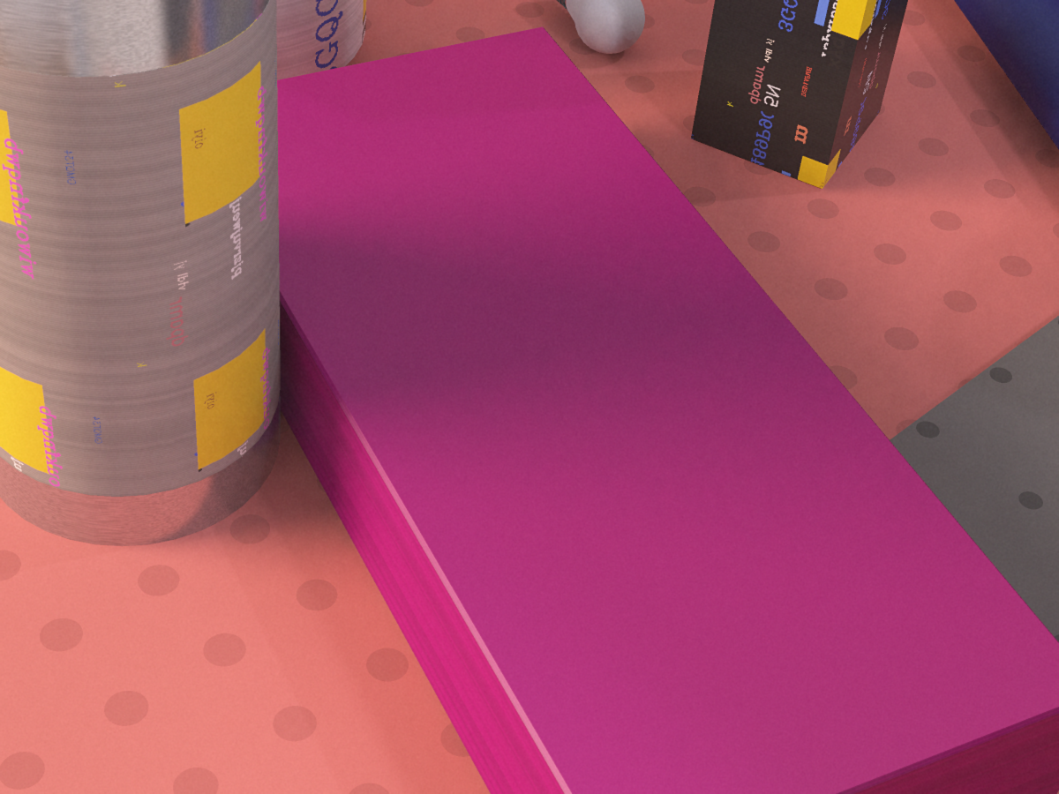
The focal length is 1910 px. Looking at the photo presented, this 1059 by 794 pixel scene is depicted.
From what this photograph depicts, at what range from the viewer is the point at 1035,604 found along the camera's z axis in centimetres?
39.9

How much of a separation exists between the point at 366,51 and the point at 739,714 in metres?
0.261

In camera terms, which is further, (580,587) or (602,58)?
(602,58)

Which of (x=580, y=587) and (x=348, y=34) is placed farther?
(x=348, y=34)

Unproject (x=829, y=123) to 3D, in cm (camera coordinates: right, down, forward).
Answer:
(7.6, -7.0, 48.6)

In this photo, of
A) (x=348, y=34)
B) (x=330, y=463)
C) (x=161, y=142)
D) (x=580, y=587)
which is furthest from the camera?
(x=348, y=34)

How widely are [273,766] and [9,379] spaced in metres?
0.090

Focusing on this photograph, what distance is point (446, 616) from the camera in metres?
0.353

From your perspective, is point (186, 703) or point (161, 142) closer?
point (161, 142)

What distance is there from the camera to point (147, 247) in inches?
13.41

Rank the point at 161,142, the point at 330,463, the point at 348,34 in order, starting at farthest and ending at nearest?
the point at 348,34 → the point at 330,463 → the point at 161,142

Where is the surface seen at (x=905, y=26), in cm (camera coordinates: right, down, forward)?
(11.0, -10.9, 56.1)

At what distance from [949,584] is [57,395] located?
17.2 cm

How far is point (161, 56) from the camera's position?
315 mm

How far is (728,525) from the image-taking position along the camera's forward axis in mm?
365

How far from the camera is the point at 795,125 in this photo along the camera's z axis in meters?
0.492

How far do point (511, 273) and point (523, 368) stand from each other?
30 millimetres

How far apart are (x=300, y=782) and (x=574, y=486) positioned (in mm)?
76

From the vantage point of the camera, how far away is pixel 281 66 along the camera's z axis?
1.622 ft

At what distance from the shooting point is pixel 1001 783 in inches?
13.74

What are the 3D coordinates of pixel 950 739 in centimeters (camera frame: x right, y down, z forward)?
(7.3, 6.0, 33.2)

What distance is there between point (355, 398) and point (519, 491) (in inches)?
1.58

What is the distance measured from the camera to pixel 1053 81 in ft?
1.663
